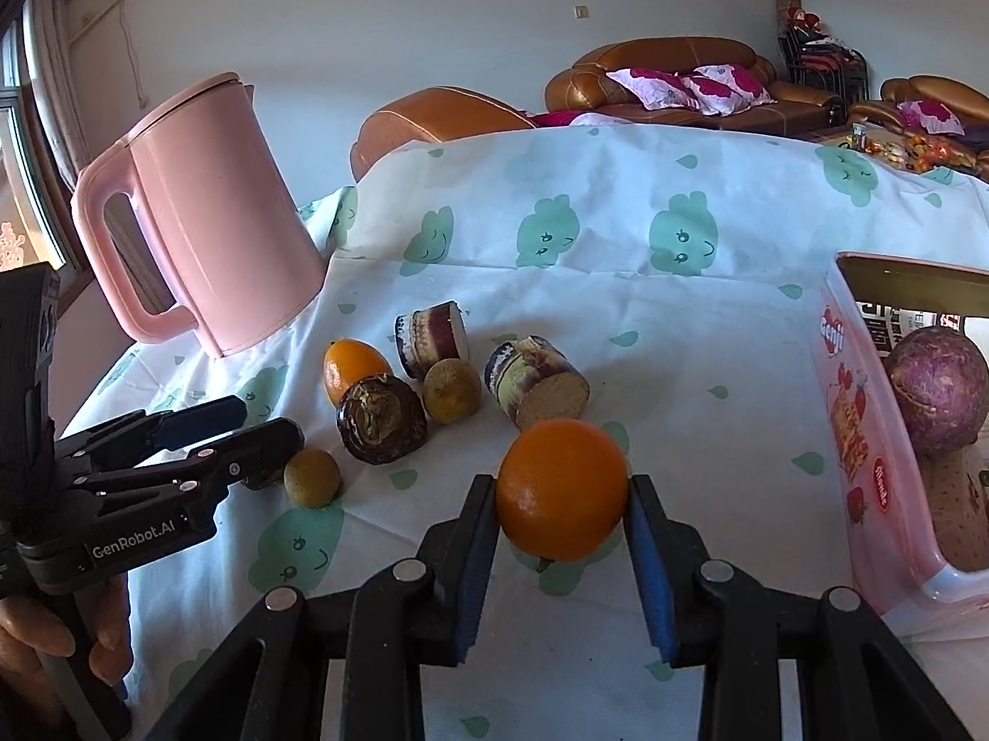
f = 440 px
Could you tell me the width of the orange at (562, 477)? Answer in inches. Approx. 1.3 inches
